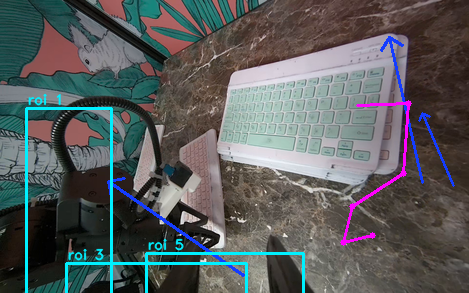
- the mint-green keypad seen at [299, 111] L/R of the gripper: right
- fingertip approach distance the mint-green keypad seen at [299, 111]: 6.6 in
